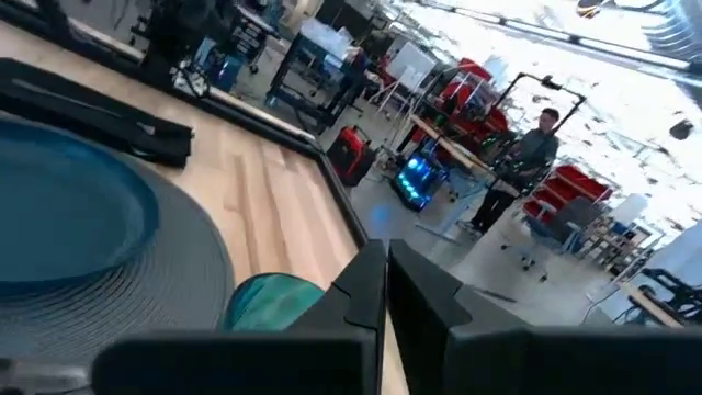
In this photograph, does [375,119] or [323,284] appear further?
[375,119]

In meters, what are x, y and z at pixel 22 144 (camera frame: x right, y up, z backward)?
(-0.304, 0.052, -0.333)

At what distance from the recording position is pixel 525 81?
13.191ft

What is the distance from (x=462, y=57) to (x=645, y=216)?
2.871m

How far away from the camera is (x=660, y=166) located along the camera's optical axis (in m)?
4.045

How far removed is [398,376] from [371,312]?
0.368 meters

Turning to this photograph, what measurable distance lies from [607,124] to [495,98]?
141.3cm

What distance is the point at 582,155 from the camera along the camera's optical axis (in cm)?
433.2

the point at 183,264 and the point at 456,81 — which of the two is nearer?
the point at 183,264

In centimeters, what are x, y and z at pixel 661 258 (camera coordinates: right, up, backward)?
(326.0, -61.0, -366.0)

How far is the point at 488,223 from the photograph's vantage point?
3.734m

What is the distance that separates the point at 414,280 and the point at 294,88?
3713 millimetres

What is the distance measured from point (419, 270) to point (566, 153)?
512.5 cm

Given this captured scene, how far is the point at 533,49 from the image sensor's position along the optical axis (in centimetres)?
442.5

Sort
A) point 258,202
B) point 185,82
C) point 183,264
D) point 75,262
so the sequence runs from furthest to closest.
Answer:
point 185,82 → point 258,202 → point 183,264 → point 75,262

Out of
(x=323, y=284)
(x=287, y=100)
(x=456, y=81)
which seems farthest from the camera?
(x=456, y=81)

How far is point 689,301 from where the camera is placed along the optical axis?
2.269 meters

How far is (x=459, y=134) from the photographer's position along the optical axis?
146.42 inches

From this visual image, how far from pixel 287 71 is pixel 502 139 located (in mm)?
2220

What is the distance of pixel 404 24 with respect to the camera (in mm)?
4679

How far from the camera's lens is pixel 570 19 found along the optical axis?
4.045m

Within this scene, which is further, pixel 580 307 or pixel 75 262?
pixel 580 307

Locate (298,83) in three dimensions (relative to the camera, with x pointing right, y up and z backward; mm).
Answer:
(-475, 1150, -3567)
